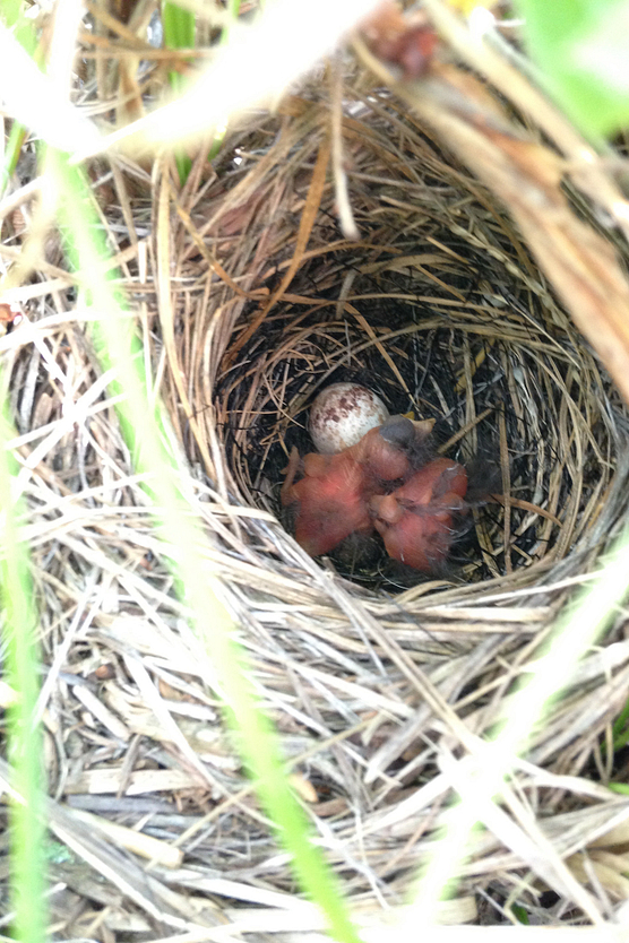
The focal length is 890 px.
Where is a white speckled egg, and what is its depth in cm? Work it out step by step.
Pixel: (344, 416)
Edge pixels: (312, 437), (377, 396)
Apparent size = √((377 - 312)² + (437 - 396)²) = 77 px
Physical size ≈ 1.6 cm
Depth = focal length × physical size / apparent size = 890 × 1.6 / 77 = 18.5 cm
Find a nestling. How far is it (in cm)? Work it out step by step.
Pixel: (349, 483)
Edge pixels: (295, 529), (430, 421)
Apparent size = √((430 - 295)² + (529 - 421)²) = 173 px
Physical size ≈ 3.4 cm
Depth = focal length × physical size / apparent size = 890 × 3.4 / 173 = 17.5 cm
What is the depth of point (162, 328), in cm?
13.6
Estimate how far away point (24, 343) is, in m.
0.13
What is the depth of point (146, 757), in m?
0.12
